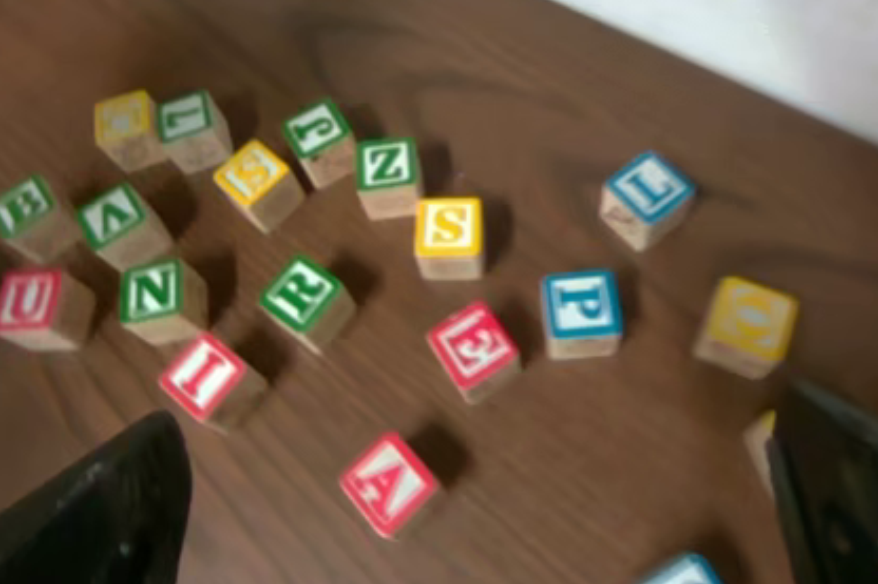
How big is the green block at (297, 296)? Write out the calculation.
Actual span ~ 2.9 cm
Edges: (279, 319), (320, 268)
Apparent span = sqrt((320 - 279)**2 + (319 - 268)**2) = 65 px
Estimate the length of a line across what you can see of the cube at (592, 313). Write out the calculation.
Actual span ~ 3.3 cm
Edges: (545, 318), (621, 311)
Apparent span = sqrt((621 - 545)**2 + (318 - 311)**2) = 76 px
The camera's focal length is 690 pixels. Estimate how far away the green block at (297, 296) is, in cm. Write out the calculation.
Distance from the camera = focal length * actual span / apparent span = 690 * 2.9 / 65 = 30.8 cm
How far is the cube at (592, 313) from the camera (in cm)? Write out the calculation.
Distance from the camera = focal length * actual span / apparent span = 690 * 3.3 / 76 = 30.0 cm
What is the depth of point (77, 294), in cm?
34.2
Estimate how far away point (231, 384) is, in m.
0.297
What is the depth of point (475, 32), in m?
0.420
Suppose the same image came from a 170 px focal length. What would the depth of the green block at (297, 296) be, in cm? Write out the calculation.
Distance from the camera = focal length * actual span / apparent span = 170 * 2.9 / 65 = 7.6 cm
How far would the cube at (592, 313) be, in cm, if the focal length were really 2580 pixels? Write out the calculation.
Distance from the camera = focal length * actual span / apparent span = 2580 * 3.3 / 76 = 112.0 cm
